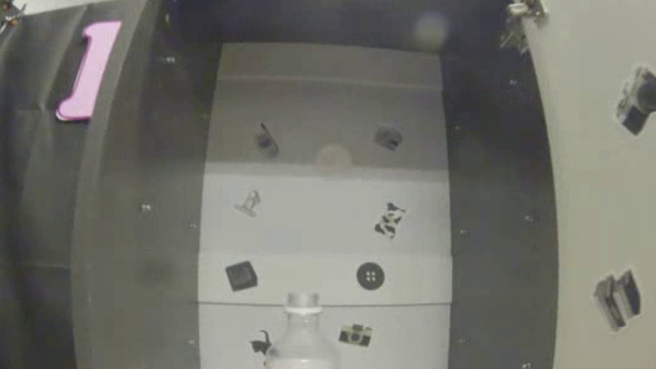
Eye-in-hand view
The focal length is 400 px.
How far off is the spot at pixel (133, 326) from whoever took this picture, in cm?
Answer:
29
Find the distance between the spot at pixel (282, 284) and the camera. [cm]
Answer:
55
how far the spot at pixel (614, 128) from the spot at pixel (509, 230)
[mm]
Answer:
207
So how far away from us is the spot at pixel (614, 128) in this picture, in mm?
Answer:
224
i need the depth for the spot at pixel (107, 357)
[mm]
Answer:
231
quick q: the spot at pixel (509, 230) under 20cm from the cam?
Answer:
no
